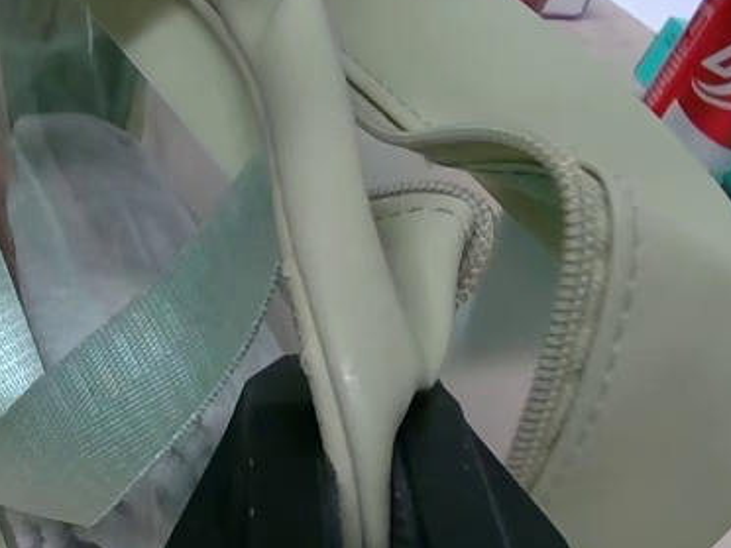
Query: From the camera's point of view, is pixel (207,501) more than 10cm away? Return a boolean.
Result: false
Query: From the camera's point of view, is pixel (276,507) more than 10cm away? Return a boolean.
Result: false
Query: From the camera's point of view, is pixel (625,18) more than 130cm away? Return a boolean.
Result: false
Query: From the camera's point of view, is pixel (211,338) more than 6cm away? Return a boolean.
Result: true
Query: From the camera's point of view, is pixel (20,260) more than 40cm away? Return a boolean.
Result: false
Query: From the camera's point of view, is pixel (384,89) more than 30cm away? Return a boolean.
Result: false
